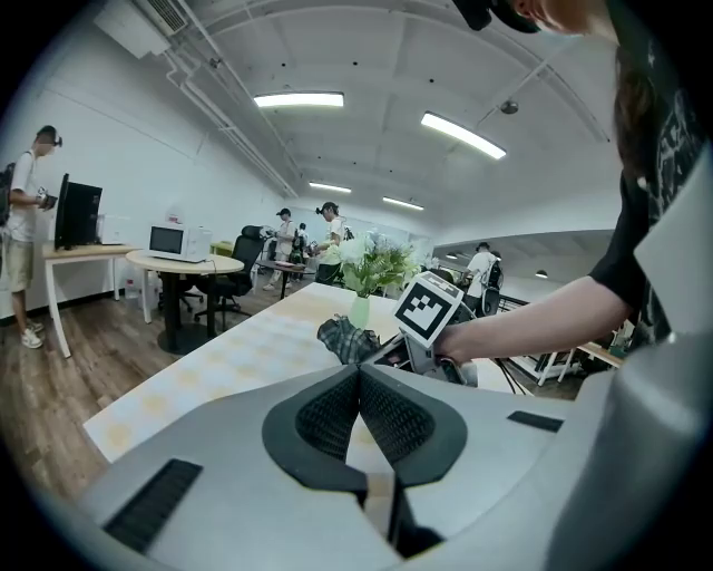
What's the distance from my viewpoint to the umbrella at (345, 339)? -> approx. 0.284 m
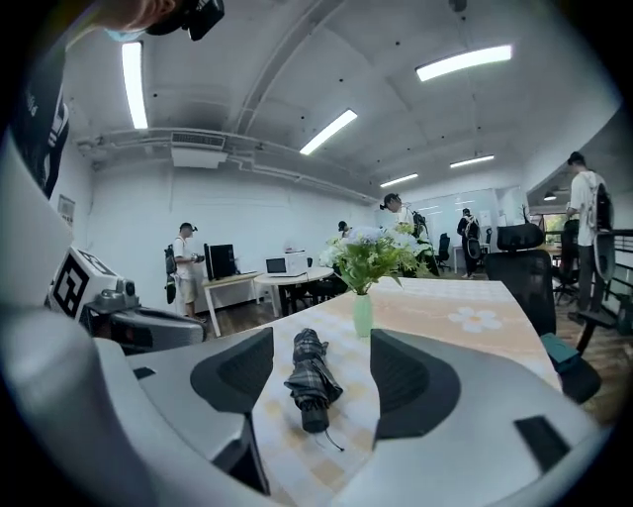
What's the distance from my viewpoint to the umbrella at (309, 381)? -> approx. 0.222 m
